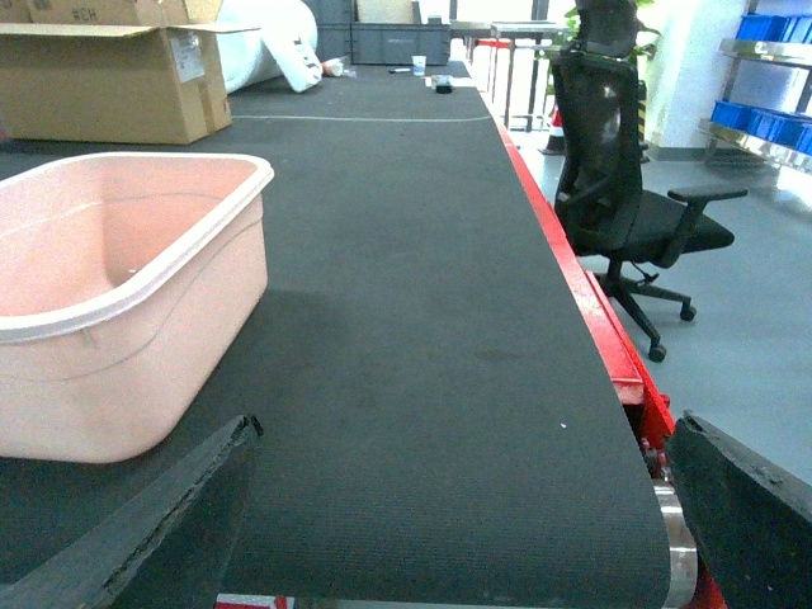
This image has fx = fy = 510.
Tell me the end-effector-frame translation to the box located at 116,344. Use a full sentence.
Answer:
Go 189 mm to the left, 95 mm down and 174 mm forward.
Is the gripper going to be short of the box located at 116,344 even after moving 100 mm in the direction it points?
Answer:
yes
